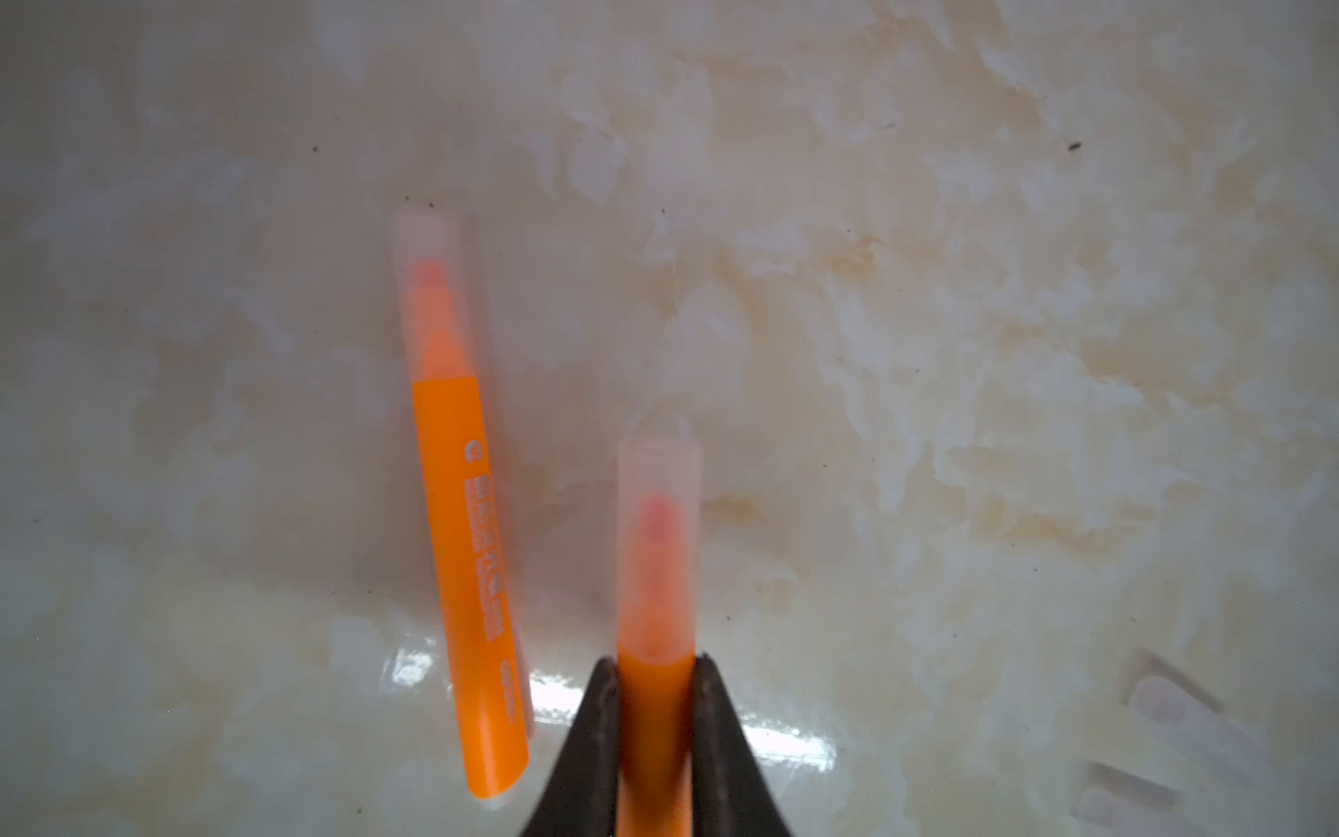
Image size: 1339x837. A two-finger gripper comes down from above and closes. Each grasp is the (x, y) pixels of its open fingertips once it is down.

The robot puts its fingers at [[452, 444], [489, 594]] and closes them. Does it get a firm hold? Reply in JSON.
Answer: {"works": false, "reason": "too_narrow"}

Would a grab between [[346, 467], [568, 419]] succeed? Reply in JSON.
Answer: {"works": true}

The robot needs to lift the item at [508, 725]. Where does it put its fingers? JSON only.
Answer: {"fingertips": [[394, 533], [545, 507]]}

